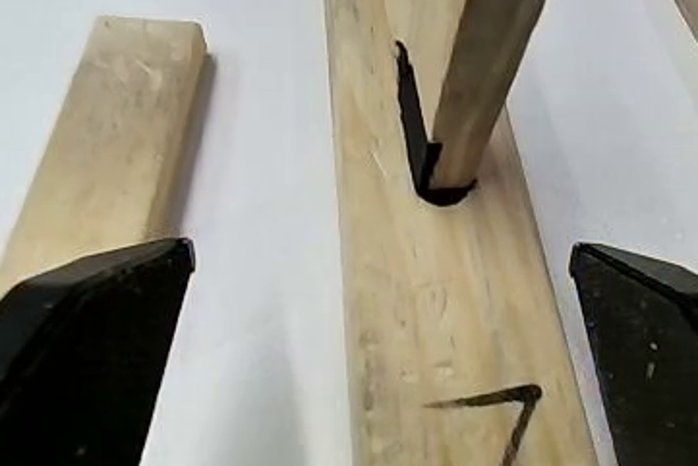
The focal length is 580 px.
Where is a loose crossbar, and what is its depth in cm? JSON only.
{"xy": [109, 157], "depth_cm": 12.2}
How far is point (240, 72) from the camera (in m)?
0.152
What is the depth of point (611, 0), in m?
0.178
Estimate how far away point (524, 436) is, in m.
0.094
